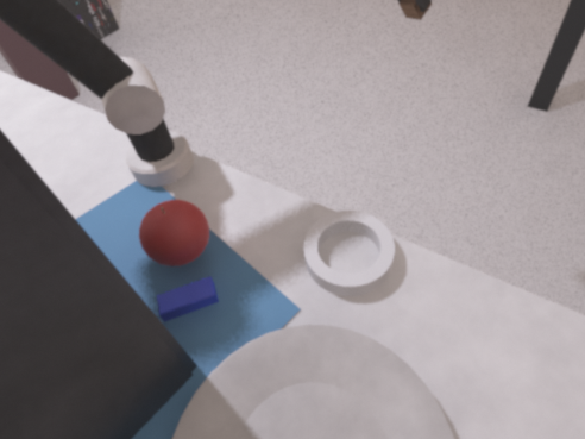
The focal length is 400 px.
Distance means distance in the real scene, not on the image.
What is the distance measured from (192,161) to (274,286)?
0.833 feet

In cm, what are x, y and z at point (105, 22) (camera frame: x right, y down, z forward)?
(-113.5, -120.1, 242.9)

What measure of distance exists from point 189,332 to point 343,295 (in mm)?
176

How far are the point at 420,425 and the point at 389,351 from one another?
0.068 meters

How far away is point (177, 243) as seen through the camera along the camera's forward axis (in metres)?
0.463

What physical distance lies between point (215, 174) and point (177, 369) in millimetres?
300

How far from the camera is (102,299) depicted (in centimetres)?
28.1

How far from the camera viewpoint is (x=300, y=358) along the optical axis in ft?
1.367

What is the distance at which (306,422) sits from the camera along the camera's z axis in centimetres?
38.7

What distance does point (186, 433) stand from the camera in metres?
0.383

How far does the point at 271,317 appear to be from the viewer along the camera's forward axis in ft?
1.506

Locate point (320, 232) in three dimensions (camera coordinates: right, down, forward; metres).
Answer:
(0.035, 0.016, 0.496)

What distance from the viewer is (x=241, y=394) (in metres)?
0.403

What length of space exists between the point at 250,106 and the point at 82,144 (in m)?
1.283

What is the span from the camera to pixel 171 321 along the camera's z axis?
0.469 metres

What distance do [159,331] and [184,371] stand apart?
8.2 cm

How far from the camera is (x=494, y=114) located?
168.8 cm

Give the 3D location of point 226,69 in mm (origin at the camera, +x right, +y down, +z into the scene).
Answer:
(-350, -801, 2115)
